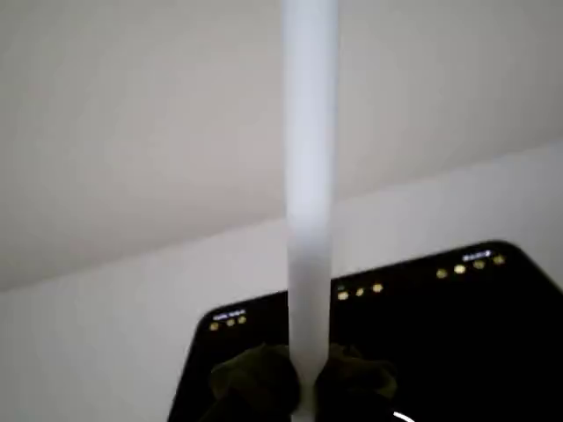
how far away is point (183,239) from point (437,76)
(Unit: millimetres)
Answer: About 257 mm.
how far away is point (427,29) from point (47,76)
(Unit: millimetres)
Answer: About 296 mm.
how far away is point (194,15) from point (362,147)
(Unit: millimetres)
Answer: About 160 mm.
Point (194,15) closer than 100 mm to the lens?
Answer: No.
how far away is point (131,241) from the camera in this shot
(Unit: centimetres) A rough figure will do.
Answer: About 32 cm.
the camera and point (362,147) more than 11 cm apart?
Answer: Yes.
